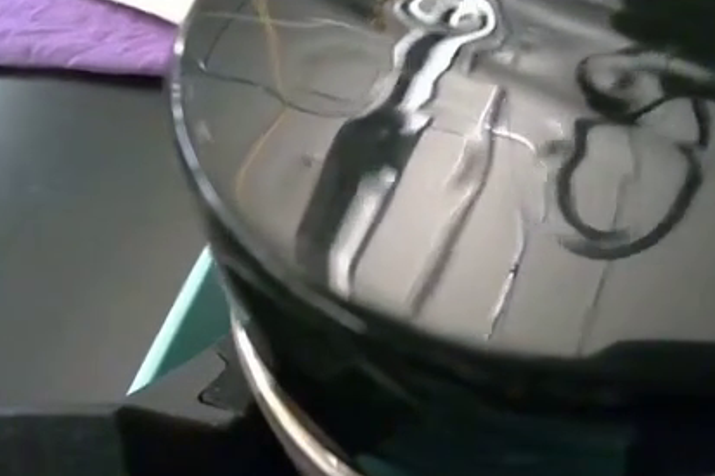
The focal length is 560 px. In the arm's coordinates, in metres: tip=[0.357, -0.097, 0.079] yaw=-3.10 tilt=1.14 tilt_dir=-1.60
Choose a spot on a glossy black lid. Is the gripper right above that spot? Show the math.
Glossy black lid: at (549, 139)
Where the gripper would land: (423, 306)
Offset right in the picture ≈ 0.005 m
Offset up in the picture ≈ -0.010 m (measured parallel to the ground, though from here the point appears above the landing spot)
Picture right, in the arm's axes = (cos(yaw), sin(yaw)) = (cos(-3.10), sin(-3.10)) = (-0.999, -0.042)
Picture up, in the arm's axes = (-sin(yaw), cos(yaw)) = (0.042, -0.999)
Move = offset right * picture right + offset up * picture up = 0.005 * (-0.999, -0.042) + (-0.010) * (0.042, -0.999) = (-0.005, 0.010) m
Target = tip + move = (0.357, -0.097) + (-0.005, 0.010) = (0.352, -0.087) m
Distance to move = sqrt((-0.005)^2 + 0.010^2) = 0.011 m
Lined up (within 0.02 m)? 0.011 < 0.02, so yes
